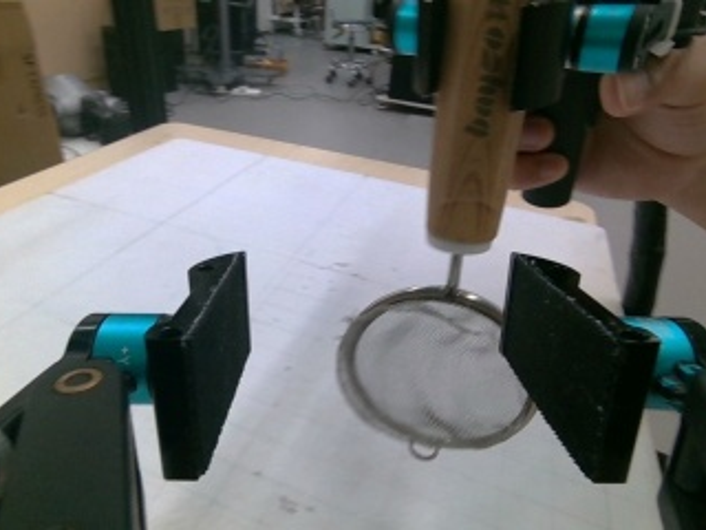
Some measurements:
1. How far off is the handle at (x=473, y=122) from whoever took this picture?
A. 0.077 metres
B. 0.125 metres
B.
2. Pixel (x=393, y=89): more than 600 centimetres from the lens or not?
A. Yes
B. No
B.
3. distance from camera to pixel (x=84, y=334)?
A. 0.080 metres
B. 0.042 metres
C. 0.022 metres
A.
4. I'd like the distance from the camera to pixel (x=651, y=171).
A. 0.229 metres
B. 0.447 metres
A.
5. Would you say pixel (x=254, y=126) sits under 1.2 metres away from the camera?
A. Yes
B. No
B.
